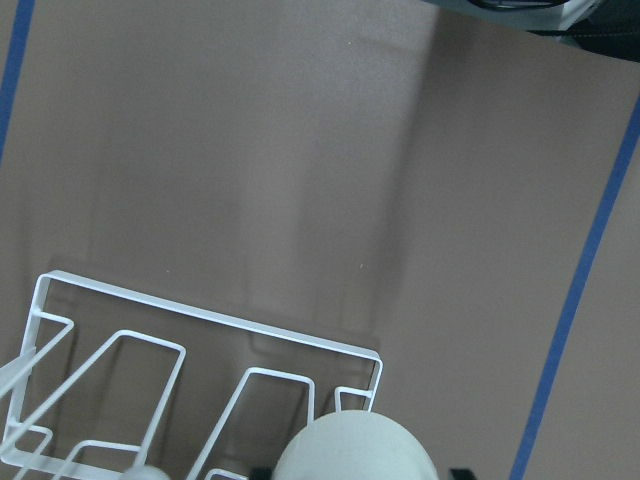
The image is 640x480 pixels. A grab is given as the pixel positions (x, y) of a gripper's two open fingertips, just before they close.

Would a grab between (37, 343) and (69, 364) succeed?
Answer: No

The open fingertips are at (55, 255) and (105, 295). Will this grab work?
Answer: No

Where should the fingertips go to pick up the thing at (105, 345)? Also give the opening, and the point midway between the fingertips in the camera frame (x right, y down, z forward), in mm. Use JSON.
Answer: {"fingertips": [[88, 337], [121, 361]], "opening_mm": 26, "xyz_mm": [-141, 72, 302]}

